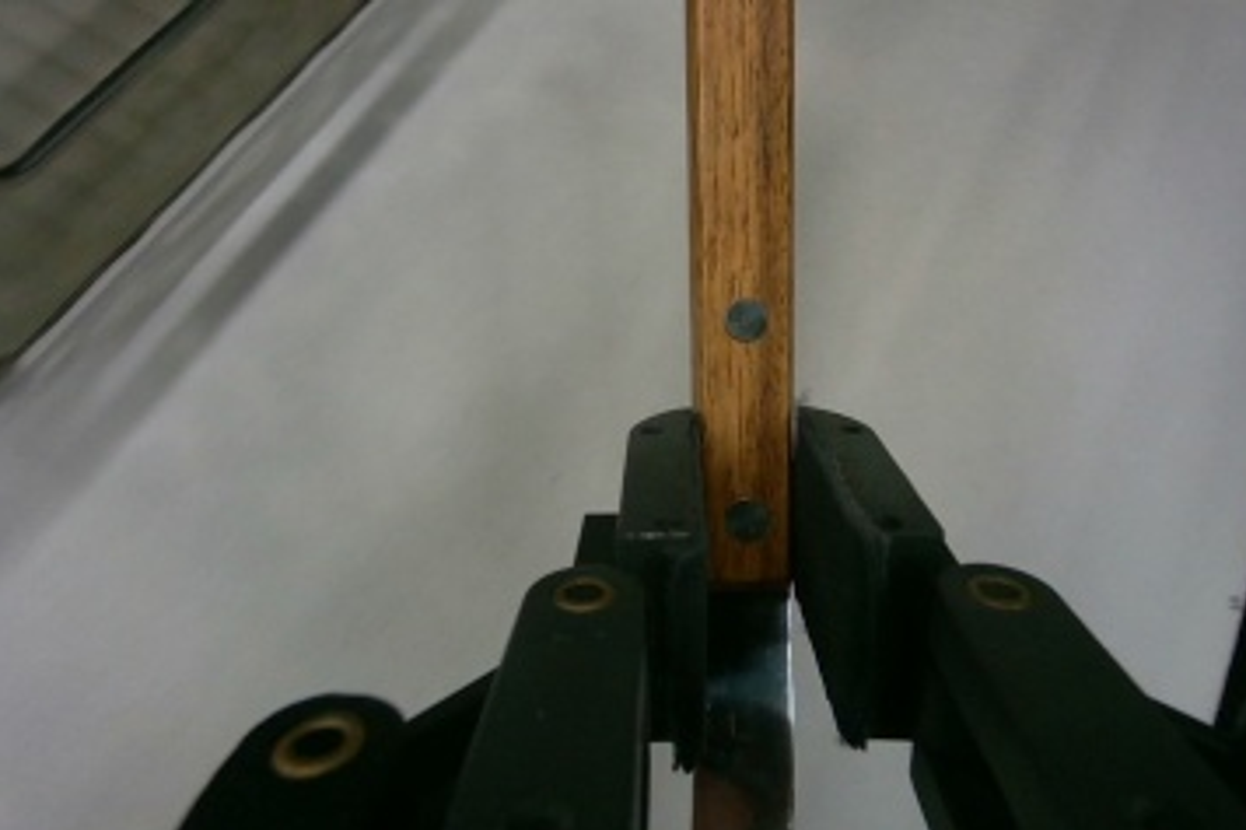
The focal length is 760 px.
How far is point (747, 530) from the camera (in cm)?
9.0
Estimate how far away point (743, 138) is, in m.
0.088
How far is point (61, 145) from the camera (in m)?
0.131
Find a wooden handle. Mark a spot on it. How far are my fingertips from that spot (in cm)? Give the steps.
Where the fingertips would meet: at (747, 471), depth ≈ 11.4 cm
Wooden handle: at (740, 348), depth ≈ 8.8 cm
Forward = object depth − fingertip depth = 8.8 − 11.4 = -2.6 cm
Right of the fingertips ≈ -0.3 cm
Down from the fingertips ≈ -1.6 cm
Straight-line distance = √(forward² + right² + down²) = √((-2.6)² + (-0.3)² + (-1.6)²) = 3.1 cm
